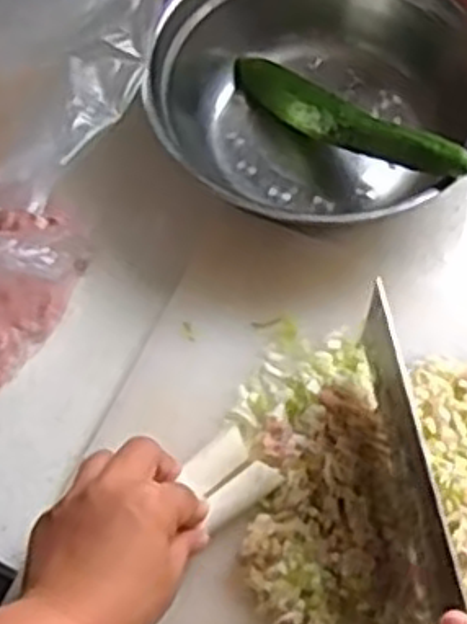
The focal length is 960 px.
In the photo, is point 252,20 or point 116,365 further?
point 252,20

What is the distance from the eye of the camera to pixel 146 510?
20.29 inches

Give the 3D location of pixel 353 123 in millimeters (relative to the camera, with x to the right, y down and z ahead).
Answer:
(86, -135, 679)

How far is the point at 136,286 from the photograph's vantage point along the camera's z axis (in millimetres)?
710

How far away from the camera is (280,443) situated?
62.3cm

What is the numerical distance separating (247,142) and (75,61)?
162mm

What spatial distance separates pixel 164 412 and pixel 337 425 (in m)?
0.114

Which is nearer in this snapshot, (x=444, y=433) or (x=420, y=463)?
(x=420, y=463)

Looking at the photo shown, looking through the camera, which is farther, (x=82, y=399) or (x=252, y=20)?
(x=252, y=20)

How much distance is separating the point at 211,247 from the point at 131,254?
59 mm

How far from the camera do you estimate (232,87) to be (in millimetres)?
791

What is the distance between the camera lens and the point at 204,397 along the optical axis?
651mm

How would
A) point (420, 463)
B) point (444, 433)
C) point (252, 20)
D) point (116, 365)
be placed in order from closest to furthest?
1. point (420, 463)
2. point (444, 433)
3. point (116, 365)
4. point (252, 20)

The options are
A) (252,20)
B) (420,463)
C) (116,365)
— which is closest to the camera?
(420,463)

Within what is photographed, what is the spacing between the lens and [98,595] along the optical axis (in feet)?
1.627

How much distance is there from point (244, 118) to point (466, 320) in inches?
9.54

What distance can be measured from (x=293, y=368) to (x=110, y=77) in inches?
9.13

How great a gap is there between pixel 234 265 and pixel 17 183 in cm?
15.9

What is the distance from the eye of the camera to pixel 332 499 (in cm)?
60.1

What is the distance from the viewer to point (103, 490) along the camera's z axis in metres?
0.527

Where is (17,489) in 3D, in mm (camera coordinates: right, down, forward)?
(-135, 111, 654)

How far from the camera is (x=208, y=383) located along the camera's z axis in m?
0.656

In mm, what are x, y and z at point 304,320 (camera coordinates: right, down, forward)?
(50, 6, 670)
